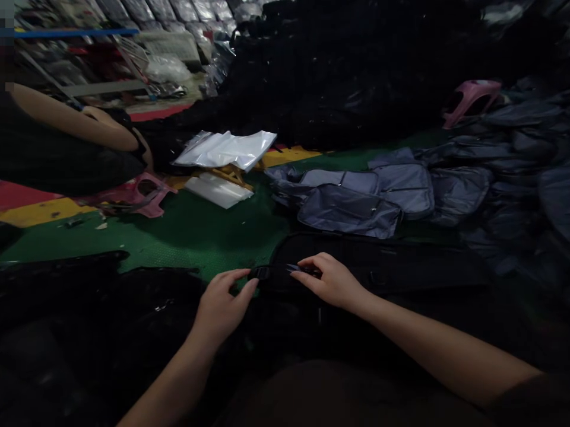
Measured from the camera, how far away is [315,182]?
112.6 cm

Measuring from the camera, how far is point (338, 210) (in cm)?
89.7

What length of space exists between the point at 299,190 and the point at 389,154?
874 mm

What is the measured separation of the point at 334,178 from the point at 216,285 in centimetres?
101.2

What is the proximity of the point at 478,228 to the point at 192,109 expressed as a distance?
2172 millimetres

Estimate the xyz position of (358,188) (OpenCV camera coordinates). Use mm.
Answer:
(423, -193, 1032)

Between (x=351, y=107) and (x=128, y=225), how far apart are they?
182.2cm

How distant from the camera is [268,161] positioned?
62.10 inches

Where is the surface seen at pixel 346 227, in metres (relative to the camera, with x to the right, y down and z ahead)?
(0.301, 0.089, 0.880)

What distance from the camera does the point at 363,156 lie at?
139.0cm

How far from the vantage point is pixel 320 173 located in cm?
121.7

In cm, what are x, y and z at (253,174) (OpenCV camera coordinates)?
(-22.9, -38.6, 144.6)

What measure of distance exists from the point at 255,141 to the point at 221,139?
23.9cm

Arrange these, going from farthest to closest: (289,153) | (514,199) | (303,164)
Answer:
(289,153)
(303,164)
(514,199)

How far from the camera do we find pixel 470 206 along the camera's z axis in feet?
2.738

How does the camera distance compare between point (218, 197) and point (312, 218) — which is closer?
point (312, 218)

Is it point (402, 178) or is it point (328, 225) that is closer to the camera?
point (328, 225)

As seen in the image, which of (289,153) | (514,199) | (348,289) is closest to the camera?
(348,289)

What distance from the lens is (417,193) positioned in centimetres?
97.2

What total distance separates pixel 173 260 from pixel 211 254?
0.614 ft

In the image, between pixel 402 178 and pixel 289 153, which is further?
pixel 289 153

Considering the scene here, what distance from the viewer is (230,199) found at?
48.98 inches

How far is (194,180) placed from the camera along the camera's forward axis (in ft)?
4.670
